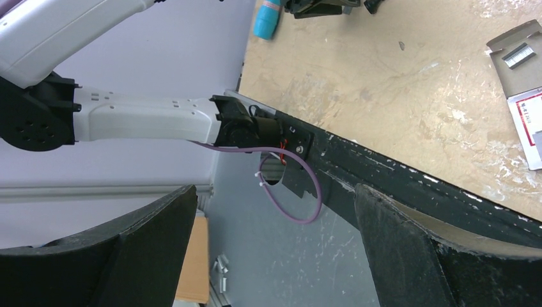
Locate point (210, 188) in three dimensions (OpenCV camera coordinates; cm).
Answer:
(-19.6, 9.2, 82.9)

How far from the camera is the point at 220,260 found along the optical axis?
0.749 meters

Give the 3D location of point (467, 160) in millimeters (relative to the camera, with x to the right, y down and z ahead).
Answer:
(203, 4, 291)

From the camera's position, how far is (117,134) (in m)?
0.382

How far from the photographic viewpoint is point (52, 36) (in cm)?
27.9

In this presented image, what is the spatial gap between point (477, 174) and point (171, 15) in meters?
0.675

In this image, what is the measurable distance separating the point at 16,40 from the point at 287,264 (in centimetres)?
49.0

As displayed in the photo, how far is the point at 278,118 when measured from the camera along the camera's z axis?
0.561 meters

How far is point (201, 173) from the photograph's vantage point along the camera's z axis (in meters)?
0.820

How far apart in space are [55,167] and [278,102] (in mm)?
530

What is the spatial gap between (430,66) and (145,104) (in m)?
0.375

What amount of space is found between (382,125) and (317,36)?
0.701 ft

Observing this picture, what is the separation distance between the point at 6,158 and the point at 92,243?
0.727 m

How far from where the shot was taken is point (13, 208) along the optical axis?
0.604 m

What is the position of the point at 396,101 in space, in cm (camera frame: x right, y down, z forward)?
(15.7, -7.3, 36.0)

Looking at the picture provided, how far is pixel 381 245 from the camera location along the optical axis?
0.115 meters

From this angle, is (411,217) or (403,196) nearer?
(411,217)

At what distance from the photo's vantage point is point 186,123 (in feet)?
1.378

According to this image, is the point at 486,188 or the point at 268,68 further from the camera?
the point at 268,68

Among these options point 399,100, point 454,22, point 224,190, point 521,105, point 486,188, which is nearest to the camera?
point 521,105

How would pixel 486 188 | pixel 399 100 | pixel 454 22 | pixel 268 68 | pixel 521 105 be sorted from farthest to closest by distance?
pixel 268 68, pixel 399 100, pixel 454 22, pixel 486 188, pixel 521 105

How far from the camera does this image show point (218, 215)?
785 millimetres

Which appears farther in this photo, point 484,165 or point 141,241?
point 484,165
